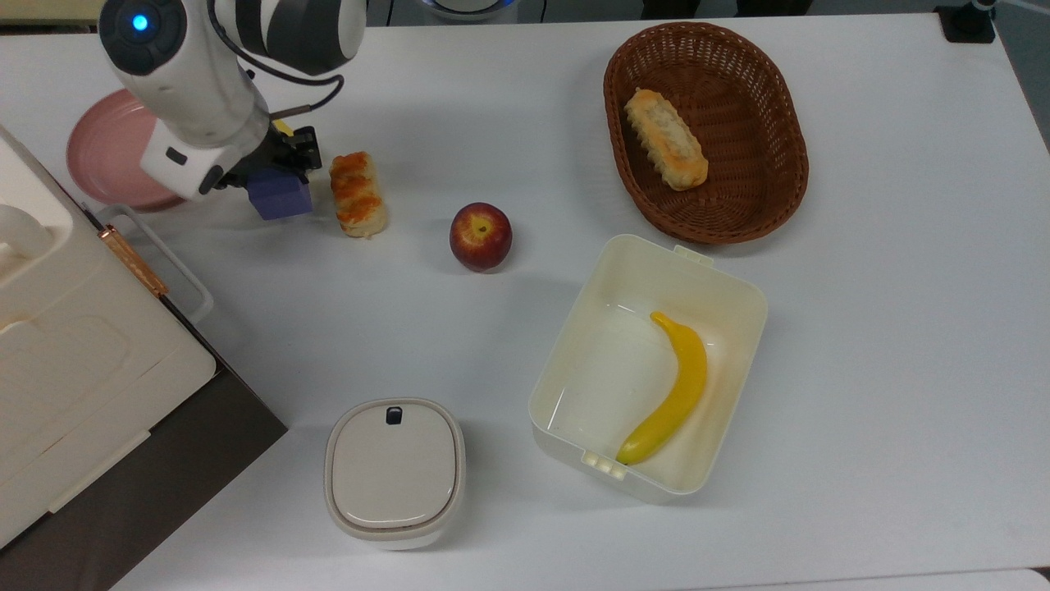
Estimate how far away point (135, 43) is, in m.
0.547
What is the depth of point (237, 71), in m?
0.628
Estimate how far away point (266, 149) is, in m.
0.747
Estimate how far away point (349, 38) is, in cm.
62.3
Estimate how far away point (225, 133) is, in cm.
66.1
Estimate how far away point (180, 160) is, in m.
0.680
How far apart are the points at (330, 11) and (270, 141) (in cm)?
19.5
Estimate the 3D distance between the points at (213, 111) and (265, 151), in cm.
12.9
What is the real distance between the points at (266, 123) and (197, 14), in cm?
15.6
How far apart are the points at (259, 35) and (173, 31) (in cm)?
8.0
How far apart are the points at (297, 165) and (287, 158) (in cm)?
1.5
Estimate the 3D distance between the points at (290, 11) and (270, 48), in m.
0.046
